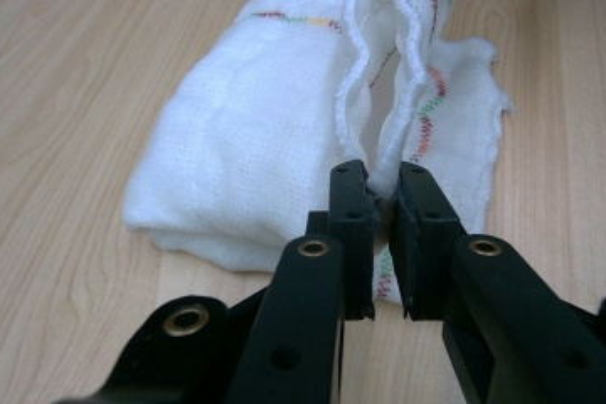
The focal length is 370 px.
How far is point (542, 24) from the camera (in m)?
0.203
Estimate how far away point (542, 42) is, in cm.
19.7
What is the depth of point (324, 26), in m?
0.161
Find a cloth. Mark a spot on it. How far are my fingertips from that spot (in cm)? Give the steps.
Where the fingertips would meet: pixel (384, 208), depth ~ 11.2 cm
Cloth: pixel (298, 122), depth ~ 14.3 cm
Ahead = object depth - fingertip depth = 14.3 - 11.2 = 3.1 cm
Right of the fingertips ~ -3.1 cm
Down from the fingertips ~ -3.3 cm
Total distance = sqrt(ahead**2 + right**2 + down**2) = sqrt(3.1**2 + (-3.1)**2 + (-3.3)**2) = 5.5 cm
